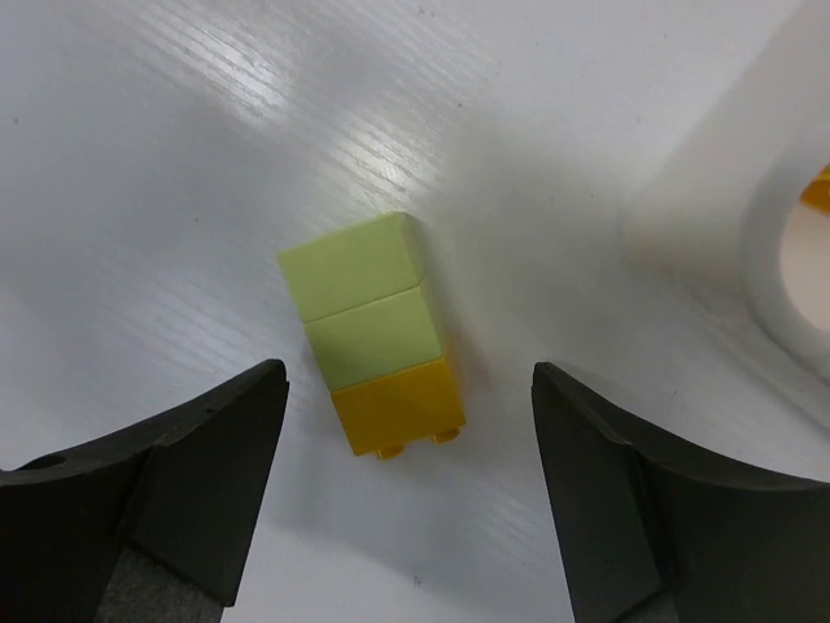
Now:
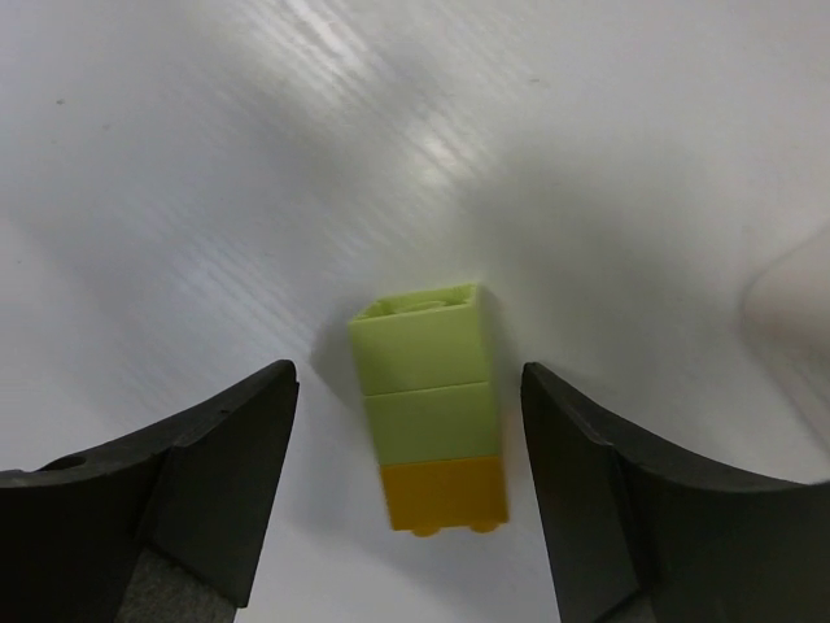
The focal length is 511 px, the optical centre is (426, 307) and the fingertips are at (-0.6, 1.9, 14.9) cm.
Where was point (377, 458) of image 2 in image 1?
[328, 386]
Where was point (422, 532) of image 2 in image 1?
[386, 453]
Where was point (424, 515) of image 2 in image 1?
[384, 436]
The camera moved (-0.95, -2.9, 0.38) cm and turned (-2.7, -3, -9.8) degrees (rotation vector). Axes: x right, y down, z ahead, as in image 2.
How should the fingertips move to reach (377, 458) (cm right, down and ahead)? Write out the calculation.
Match in image 1: (328, 386)
Lens distortion: small
With the camera's turn undone = (328, 386) rotated by (2.7, 3, 9.8) degrees = (346, 346)
Parallax in y = 346 - 458 = -112 px
Pixels from centre = 346 - 307 = 39 px
Depth = (focal length · move down - pixels from centre · move ahead) / parallax = (511 · (-2.9) - 39 · 0.38) / (-112) = (-1481.9 - 14.82) / (-112) = -1496.72 / (-112) = 13.4 cm
Right of the camera = (x - centre x) · depth / focal length = (377 - 426) · 13.4 / 511 = -1.3 cm
Down from the camera = (y - centre y) · depth / focal length = (458 - 307) · 13.4 / 511 = 4.0 cm
From the fingertips = (right, down, depth) - fingertips = (-1.3, 4.0, 13.4) - (-0.6, 1.9, 14.9) = (-0.7, 2.1, -1.5) cm
Between the fingers? maybe
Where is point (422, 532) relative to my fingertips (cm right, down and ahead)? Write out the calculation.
Match in image 1: (386, 453)
Lens distortion: small
With the camera's turn undone = (386, 453) rotated by (2.7, 3, 9.8) degrees = (391, 420)
Parallax in y = 420 - 532 = -112 px
Pixels from centre = 420 - 307 = 113 px
Depth = (focal length · move down - pixels from centre · move ahead) / parallax = (511 · (-2.9) - 113 · 0.38) / (-112) = (-1481.9 - 42.94) / (-112) = -1524.84 / (-112) = 13.6 cm
Right of the camera = (x - centre x) · depth / focal length = (422 - 426) · 13.6 / 511 = -0.1 cm
Down from the camera = (y - centre y) · depth / focal length = (532 - 307) · 13.6 / 511 = 6.0 cm
From the fingertips = (right, down, depth) - fingertips = (-0.1, 6.0, 13.6) - (-0.6, 1.9, 14.9) = (0.5, 4.1, -1.3) cm
Between the fingers? maybe
